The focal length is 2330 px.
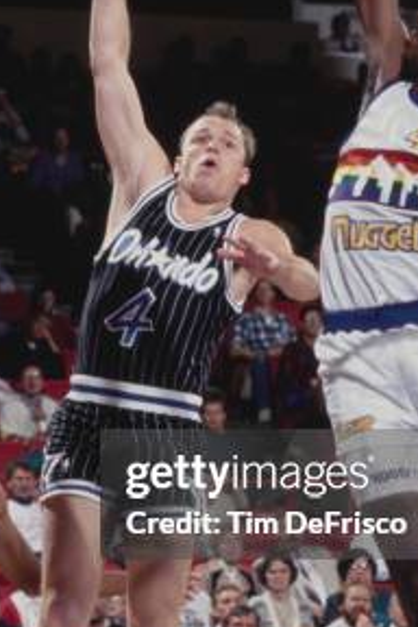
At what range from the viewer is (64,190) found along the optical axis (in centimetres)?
2031

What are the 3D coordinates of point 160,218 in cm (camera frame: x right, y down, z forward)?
(-17, -33, 798)

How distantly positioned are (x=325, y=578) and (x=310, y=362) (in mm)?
3440

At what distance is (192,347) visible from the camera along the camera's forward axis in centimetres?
789

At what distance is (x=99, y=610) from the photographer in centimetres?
1244

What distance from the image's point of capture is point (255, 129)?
73.3ft

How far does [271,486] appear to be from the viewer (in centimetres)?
1320

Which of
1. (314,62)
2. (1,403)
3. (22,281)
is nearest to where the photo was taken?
(1,403)

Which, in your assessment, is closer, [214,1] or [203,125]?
[203,125]

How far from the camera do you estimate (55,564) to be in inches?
302

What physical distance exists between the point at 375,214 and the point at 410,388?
0.58 metres

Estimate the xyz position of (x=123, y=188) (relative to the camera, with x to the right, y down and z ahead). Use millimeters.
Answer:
(-300, -437, 8118)

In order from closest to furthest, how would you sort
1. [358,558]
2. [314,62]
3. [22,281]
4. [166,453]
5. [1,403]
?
1. [166,453]
2. [358,558]
3. [1,403]
4. [22,281]
5. [314,62]

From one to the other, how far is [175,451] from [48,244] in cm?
1260

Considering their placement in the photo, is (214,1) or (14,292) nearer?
(14,292)

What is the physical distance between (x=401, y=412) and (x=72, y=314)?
1176 centimetres

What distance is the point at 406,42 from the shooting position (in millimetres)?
7792

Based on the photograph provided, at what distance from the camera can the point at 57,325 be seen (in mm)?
18235

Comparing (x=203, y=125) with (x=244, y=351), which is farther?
(x=244, y=351)

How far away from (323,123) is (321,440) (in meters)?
10.0

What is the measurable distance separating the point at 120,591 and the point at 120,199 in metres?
1.94

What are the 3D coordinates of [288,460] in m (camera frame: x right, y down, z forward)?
(0.47, 0.88, 13.91)

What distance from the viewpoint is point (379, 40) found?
7667mm
